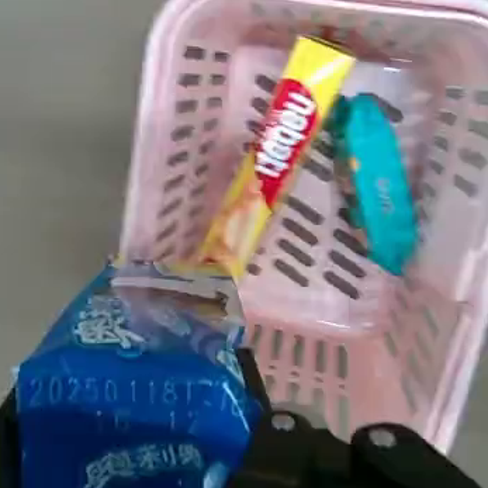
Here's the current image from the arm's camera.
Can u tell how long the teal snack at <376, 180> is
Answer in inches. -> 5.2 inches
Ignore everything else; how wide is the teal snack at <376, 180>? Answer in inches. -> 1.5 inches
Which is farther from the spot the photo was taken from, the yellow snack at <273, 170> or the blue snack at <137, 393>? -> the yellow snack
